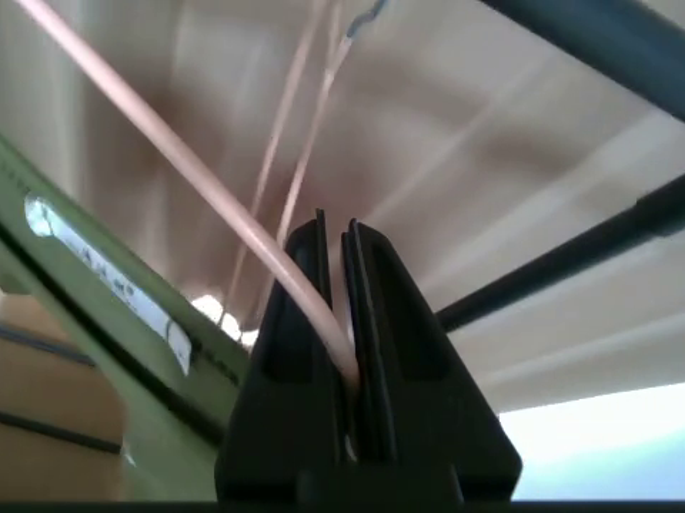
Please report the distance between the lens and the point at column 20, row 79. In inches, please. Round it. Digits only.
22
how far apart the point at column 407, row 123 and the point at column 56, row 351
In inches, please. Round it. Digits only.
35
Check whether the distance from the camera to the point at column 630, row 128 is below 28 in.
Yes.
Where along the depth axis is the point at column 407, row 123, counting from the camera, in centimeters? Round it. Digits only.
53
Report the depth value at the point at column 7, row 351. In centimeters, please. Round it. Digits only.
91
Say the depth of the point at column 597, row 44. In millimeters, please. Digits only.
127
